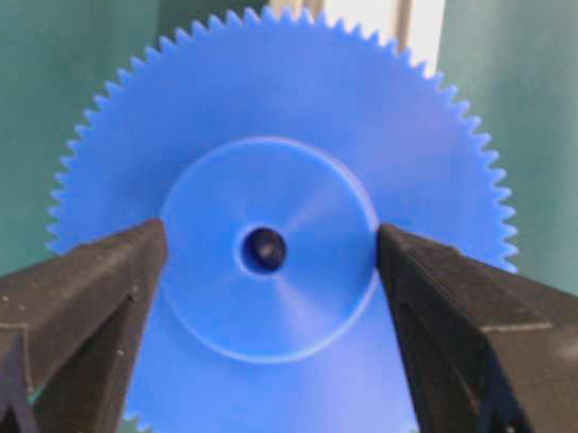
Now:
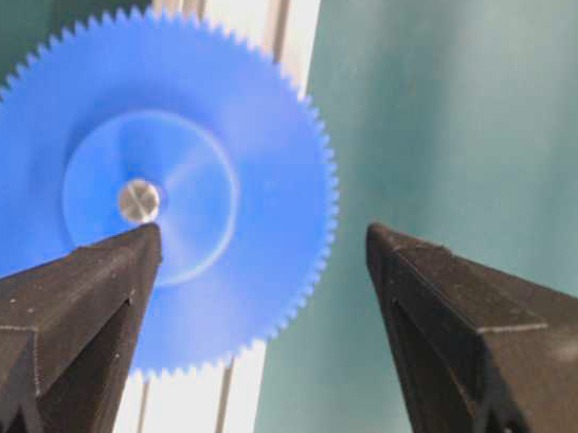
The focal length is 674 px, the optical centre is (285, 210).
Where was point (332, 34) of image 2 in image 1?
[447, 42]
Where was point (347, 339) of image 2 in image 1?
hidden
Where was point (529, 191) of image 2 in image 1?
out of view
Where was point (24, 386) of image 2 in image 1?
on the gripper
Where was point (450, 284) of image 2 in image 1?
on the gripper
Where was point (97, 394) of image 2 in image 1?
on the gripper
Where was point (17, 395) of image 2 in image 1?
on the gripper
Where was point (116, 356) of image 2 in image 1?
on the gripper
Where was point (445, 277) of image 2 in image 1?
on the gripper
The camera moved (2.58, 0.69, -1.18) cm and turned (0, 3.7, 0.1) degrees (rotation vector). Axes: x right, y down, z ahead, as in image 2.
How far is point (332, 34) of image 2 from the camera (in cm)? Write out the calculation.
Match in image 1: (447, 42)
Lens distortion: small
With the camera's turn undone = (447, 42) rotated by (0, -3.7, -0.1) degrees = (401, 44)
Shift in x = 401 - 332 = 69 px
Pixels from centre = 401 - 285 = 116 px
Depth = (focal length × move right - pixels from centre × move ahead) / shift = (674 × 2.58 - 116 × (-1.18)) / 69 = (1738.92 - (-136.88)) / 69 = 1875.8 / 69 = 27.2 cm
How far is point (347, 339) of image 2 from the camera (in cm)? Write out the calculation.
Match in image 1: hidden, so can't triangulate
Estimated depth ≈ 26.7 cm
